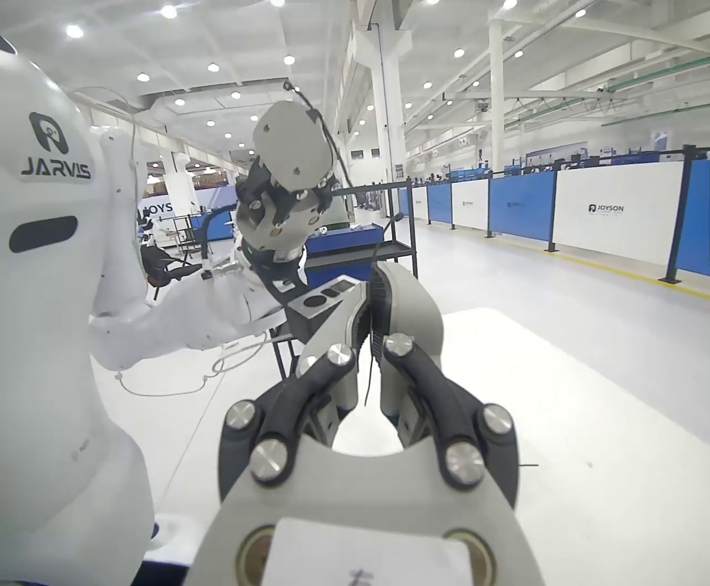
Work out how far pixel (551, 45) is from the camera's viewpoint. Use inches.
157.1 in, roughly.
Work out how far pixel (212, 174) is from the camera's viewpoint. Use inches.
232.9 in, roughly.
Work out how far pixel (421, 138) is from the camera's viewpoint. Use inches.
226.7 in, roughly.
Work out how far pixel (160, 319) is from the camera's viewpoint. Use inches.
13.4 in, roughly.
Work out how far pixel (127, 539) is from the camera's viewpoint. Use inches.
11.6 in, roughly.
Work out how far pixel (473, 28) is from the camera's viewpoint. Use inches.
151.8 in, roughly.
